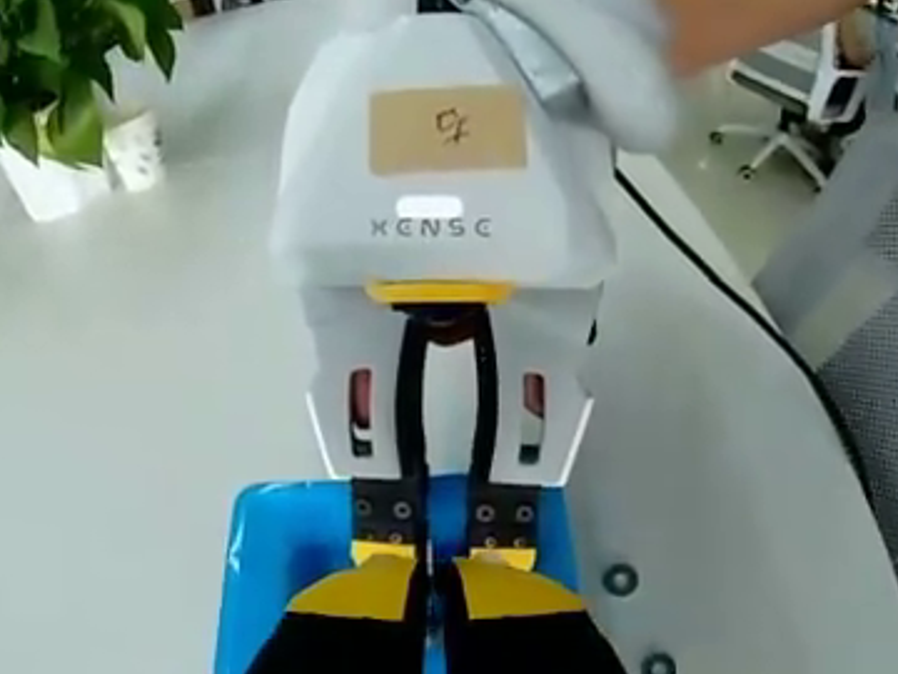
Which side of the potted plant do I nudge, left or right, so it ends up farther from the middle of the image?
right
Which half of the photo should I crop off to remove the part of the blue container located at (290, 530), left or right?
left
Dragging the potted plant to the left in the image: away from the centre or toward the centre?
away from the centre
